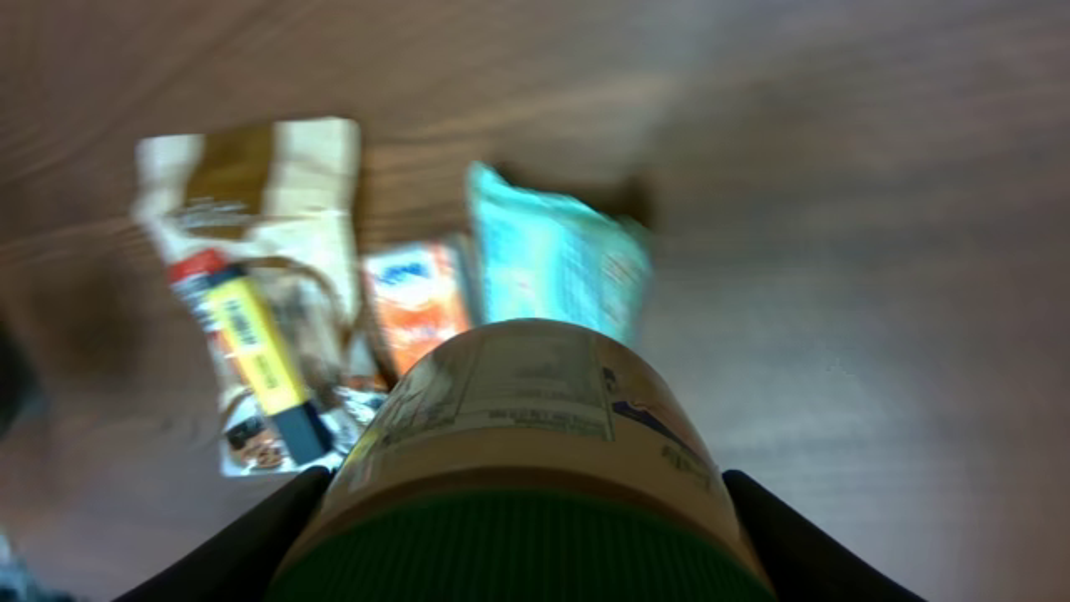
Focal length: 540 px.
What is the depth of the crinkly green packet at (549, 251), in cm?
22.7
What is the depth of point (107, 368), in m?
0.43
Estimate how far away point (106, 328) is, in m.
0.41
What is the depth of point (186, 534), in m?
0.50
